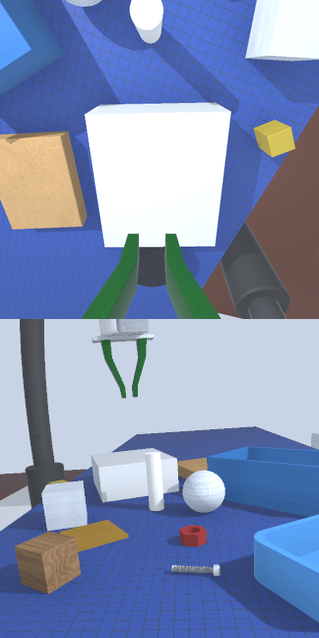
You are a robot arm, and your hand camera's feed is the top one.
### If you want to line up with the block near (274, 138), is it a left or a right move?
Right.

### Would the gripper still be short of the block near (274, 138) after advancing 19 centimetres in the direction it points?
No.

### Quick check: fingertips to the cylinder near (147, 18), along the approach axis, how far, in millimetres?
~80 millimetres.

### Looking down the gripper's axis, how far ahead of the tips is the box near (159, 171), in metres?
~0.103 metres.

